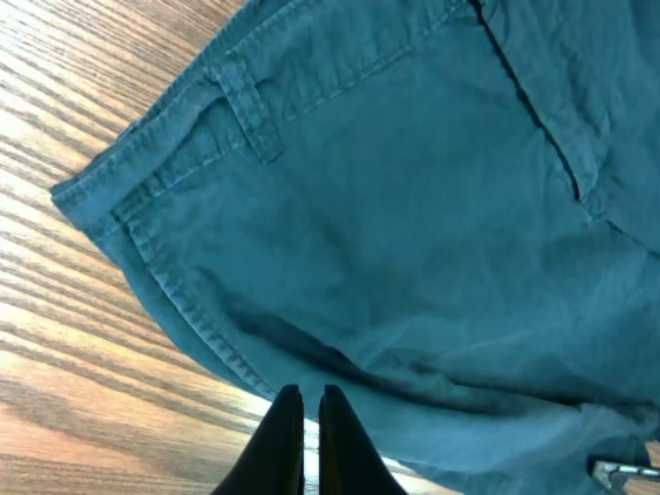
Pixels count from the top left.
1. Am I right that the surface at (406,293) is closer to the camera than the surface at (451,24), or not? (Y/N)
N
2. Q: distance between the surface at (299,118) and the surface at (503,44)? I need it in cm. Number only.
9.6
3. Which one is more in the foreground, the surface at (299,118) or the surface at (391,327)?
surface at (299,118)
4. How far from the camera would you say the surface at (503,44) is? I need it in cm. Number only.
19.5
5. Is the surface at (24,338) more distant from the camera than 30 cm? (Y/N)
N
